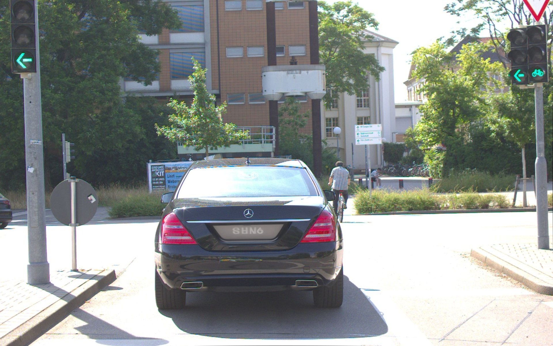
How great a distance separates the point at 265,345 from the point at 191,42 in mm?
70084

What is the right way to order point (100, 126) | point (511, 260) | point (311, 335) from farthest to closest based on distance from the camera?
point (100, 126) → point (511, 260) → point (311, 335)

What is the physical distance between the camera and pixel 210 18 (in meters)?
76.8

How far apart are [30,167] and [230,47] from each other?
857 inches

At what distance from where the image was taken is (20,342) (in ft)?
25.2

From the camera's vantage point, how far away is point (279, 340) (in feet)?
27.3

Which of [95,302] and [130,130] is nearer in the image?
[95,302]

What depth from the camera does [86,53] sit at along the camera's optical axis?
5134 cm

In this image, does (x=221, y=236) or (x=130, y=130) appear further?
(x=130, y=130)

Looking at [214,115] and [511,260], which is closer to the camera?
[511,260]

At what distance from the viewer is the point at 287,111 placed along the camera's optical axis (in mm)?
64571

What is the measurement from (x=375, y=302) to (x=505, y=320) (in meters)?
1.76

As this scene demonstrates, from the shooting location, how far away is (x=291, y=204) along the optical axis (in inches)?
350

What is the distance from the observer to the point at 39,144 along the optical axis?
160 ft

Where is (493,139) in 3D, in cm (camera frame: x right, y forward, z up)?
(1512, 6807, 203)

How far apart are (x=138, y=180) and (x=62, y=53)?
864 centimetres

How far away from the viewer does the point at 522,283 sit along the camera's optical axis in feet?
38.3

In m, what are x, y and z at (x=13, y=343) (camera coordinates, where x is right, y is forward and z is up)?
(-2.00, 7.56, -1.32)

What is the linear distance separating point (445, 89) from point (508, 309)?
64.7 metres

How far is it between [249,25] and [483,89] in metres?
18.8

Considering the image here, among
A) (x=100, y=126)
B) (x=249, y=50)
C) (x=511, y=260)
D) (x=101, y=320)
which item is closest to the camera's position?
(x=101, y=320)

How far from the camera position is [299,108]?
64.2 meters

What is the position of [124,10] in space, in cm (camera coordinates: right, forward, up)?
(-803, 5294, 848)
